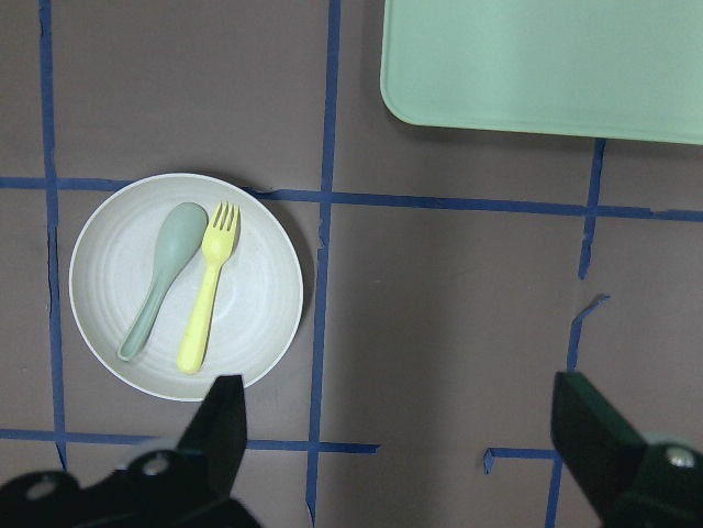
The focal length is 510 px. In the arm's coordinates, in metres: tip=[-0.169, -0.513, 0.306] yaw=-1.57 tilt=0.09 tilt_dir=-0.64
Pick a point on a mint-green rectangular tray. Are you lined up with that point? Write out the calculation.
Mint-green rectangular tray: at (594, 68)
Spot straight below the gripper: (363, 258)
Offset right in the image ~ 0.198 m
Offset up in the image ~ 0.160 m
Image right, in the arm's axes = (cos(yaw), sin(yaw)) = (cos(-1.57), sin(-1.57)) = (0.001, -1.000)
Image up, in the arm's axes = (-sin(yaw), cos(yaw)) = (1.000, 0.001)
Move = offset right * image right + offset up * image up = 0.198 * (0.001, -1.000) + 0.160 * (1.000, 0.001) = (0.160, -0.198) m
Goal = tip + move = (-0.169, -0.513) + (0.160, -0.198) = (-0.009, -0.711) m
Distance to move = sqrt(0.160**2 + (-0.198)**2) = 0.255 m
Lined up (within 0.02 m)? 0.255 >= 0.02, so no
